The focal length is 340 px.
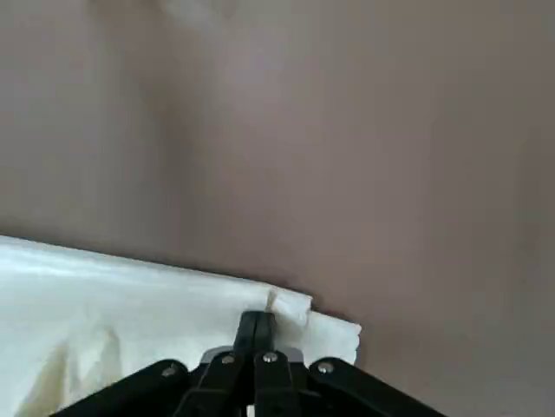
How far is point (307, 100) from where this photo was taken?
0.618 feet

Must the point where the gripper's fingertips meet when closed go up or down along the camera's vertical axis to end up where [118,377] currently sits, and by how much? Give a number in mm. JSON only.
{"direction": "down", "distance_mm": 26}

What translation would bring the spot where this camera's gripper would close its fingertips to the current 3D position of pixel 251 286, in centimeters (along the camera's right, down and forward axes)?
(-0.5, -1.8, 0.6)

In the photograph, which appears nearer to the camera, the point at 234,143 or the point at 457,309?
the point at 457,309

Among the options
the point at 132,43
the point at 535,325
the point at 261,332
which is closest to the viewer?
the point at 261,332

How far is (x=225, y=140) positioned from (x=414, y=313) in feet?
0.432

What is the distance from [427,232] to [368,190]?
1.38 inches

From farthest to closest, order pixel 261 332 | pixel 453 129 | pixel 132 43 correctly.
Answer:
pixel 132 43 > pixel 453 129 > pixel 261 332

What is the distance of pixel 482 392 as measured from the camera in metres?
0.146

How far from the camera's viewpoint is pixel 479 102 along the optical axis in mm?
177

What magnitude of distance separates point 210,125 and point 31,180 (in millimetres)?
110

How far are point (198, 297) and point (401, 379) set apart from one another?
0.101 meters

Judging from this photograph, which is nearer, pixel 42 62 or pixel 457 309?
pixel 457 309

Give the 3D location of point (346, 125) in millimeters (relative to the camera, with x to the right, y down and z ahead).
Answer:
(37, -46, 182)

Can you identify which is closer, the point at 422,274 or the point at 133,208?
the point at 422,274

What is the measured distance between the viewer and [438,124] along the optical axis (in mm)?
177

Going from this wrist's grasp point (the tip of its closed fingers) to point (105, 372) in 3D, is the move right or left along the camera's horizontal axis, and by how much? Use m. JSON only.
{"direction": "left", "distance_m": 0.076}

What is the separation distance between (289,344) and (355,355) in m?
0.030

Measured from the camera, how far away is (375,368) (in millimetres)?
152

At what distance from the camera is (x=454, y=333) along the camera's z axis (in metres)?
0.152

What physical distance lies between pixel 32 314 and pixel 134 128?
0.112 m

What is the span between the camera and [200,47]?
0.205 meters

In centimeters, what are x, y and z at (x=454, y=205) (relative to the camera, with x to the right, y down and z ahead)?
(8.7, -0.2, 16.6)

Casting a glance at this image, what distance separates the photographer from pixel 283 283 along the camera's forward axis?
0.543 ft

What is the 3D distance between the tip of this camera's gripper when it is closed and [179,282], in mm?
45

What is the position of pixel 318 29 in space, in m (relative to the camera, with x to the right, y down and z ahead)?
(0.024, -0.108, 0.199)

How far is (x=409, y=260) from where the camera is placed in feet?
0.531
